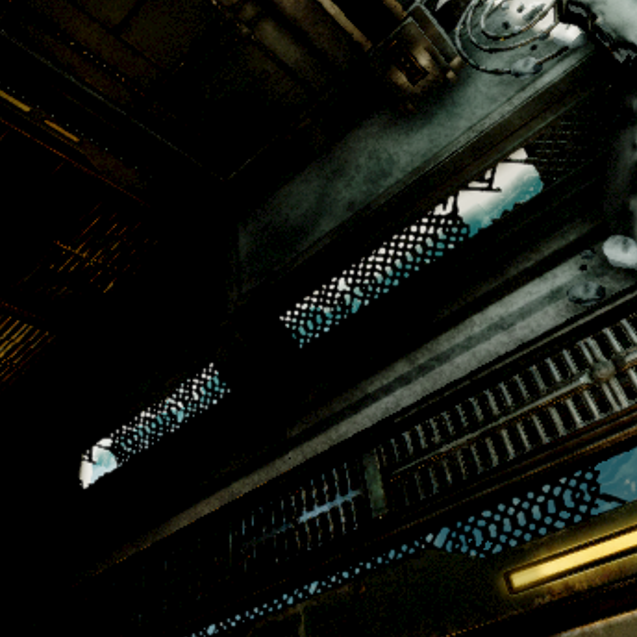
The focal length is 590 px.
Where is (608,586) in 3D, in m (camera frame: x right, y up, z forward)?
(1.03, -0.93, 2.26)

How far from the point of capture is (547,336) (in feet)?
9.03

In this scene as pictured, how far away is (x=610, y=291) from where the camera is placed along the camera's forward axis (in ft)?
8.71

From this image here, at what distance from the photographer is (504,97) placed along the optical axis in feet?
9.50

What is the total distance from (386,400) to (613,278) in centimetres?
130

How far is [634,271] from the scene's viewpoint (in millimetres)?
2613

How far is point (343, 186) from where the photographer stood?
11.6ft

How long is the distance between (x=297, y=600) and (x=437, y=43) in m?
3.08

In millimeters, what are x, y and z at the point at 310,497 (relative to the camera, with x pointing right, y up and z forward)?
(-44, -952, 3427)

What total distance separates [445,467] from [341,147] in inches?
79.5

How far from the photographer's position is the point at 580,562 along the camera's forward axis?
2344 mm

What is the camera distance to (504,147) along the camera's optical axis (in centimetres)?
290

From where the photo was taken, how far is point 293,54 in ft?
11.2

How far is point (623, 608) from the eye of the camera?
7.37 ft

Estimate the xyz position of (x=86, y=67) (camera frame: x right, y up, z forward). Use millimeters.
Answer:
(-1356, 1484, 3295)

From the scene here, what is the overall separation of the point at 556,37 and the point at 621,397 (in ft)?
5.52
